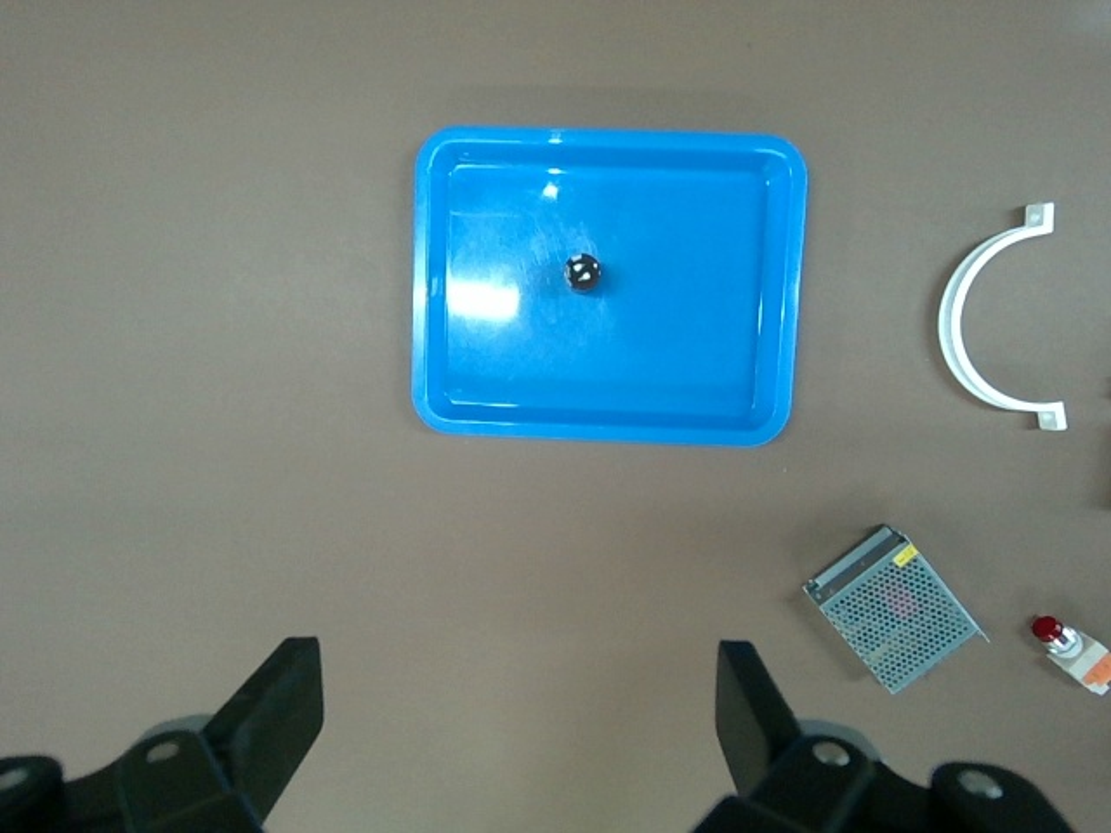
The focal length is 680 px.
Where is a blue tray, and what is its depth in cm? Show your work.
Pixel: (608, 144)
Endpoints: (411, 280), (798, 291)
Size in pixels = sqrt((798 - 411)**2 + (291 - 280)**2) = 387 px
Real size ~ 33.7 cm
Depth = focal length * real size / size in pixels = 680 * 33.7 / 387 = 59.2 cm
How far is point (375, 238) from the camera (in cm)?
61.5
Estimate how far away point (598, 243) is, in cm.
60.7
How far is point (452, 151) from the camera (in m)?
0.584
